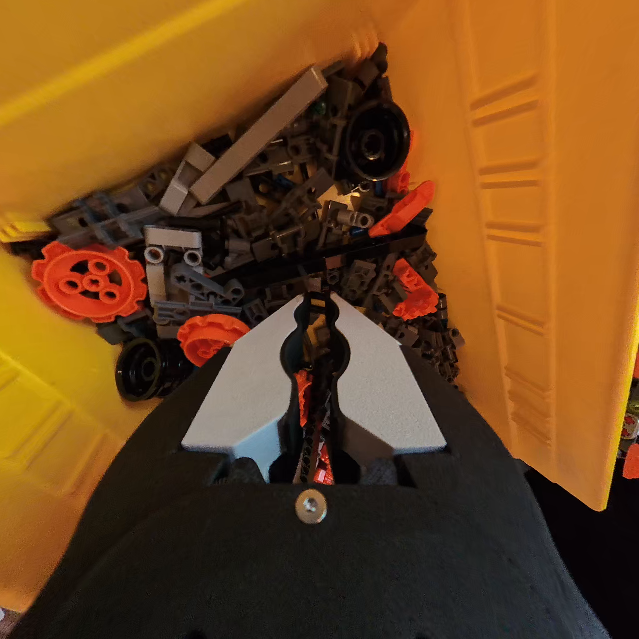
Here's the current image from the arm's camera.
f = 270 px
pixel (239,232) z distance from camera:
5in.
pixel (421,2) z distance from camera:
4in.
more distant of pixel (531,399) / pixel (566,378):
Pixel (531,399).
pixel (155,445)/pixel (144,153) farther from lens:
Pixel (144,153).
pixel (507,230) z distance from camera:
4in.
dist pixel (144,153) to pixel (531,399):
9in.
